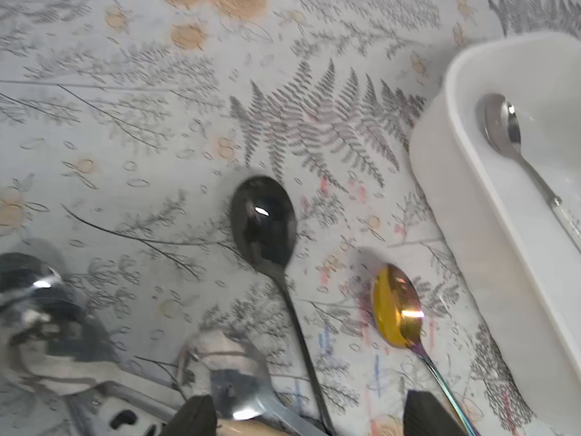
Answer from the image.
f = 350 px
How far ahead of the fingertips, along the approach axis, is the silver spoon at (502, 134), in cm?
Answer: Around 20.7 cm forward.
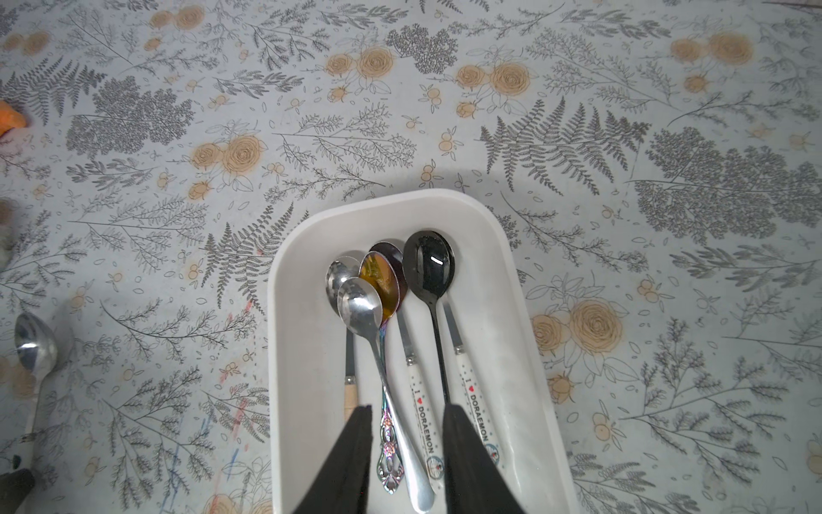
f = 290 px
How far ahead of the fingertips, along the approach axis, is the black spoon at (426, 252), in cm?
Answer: Around 14.9 cm forward.
